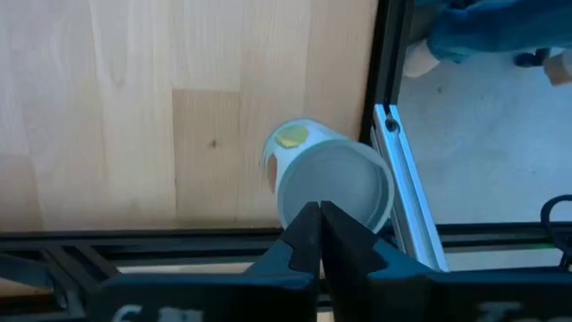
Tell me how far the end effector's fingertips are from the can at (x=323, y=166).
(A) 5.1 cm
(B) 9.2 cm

A

